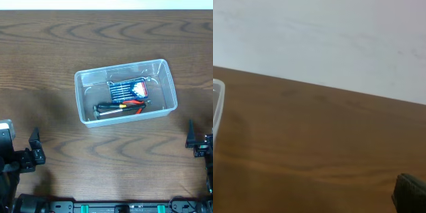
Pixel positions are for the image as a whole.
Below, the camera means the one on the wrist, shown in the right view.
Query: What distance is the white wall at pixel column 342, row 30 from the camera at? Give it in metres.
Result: 0.554 m
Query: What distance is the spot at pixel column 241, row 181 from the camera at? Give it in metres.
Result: 0.287 m
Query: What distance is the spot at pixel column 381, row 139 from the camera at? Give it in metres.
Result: 0.471 m
